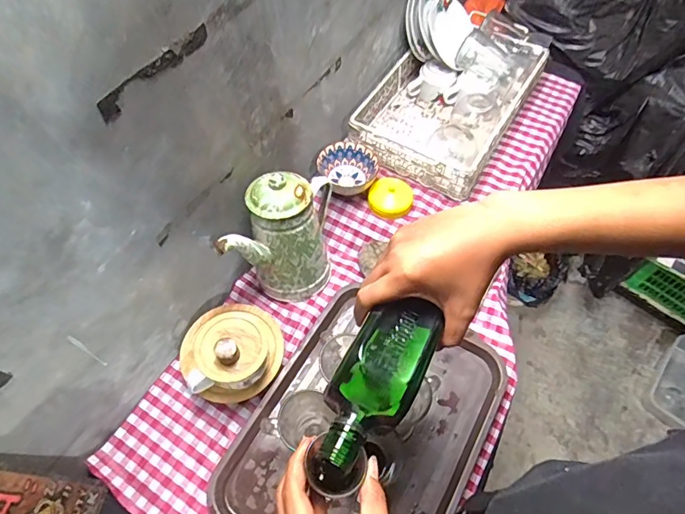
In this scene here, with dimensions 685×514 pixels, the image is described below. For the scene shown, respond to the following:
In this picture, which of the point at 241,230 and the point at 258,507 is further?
the point at 241,230

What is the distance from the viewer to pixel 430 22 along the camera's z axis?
930 millimetres

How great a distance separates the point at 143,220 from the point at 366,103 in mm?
580

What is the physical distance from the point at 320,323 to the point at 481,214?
1.428ft

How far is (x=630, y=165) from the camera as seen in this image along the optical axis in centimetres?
111.9

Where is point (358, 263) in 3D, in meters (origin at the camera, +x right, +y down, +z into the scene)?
(0.029, 0.012, 0.824)

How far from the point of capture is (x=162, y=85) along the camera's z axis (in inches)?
18.31

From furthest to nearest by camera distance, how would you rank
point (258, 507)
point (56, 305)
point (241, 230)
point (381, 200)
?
1. point (381, 200)
2. point (241, 230)
3. point (258, 507)
4. point (56, 305)

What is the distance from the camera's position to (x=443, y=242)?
1.168 ft

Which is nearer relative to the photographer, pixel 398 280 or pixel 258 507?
pixel 398 280

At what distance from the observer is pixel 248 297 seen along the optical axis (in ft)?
2.57

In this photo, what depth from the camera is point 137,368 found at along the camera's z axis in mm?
653

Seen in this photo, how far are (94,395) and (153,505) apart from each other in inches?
7.07

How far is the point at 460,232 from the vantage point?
359 mm

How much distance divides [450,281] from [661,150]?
3.334 ft

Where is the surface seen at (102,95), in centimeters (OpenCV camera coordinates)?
(-21.7, -14.6, 40.9)

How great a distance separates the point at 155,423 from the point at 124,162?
16.38 inches

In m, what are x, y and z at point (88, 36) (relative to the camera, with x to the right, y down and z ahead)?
(-0.211, -0.183, 0.376)

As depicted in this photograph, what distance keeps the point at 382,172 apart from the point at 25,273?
2.084 feet

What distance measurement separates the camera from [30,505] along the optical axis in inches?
20.44

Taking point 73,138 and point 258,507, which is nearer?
point 73,138

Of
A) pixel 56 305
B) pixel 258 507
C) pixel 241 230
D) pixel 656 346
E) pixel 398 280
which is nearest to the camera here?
pixel 398 280

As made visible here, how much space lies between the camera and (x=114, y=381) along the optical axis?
0.62 metres
